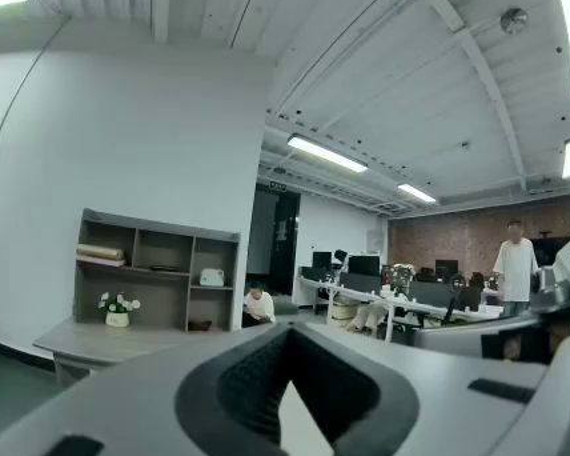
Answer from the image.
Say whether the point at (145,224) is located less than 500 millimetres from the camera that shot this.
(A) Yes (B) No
(B)
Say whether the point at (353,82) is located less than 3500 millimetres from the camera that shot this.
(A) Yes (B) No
(A)
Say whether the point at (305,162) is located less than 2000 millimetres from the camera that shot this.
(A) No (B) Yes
(A)
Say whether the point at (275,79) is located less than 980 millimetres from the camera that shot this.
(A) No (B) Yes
(A)
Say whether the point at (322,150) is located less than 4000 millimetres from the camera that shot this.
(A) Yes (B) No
(A)
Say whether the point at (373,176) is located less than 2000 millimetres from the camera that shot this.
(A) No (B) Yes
(A)
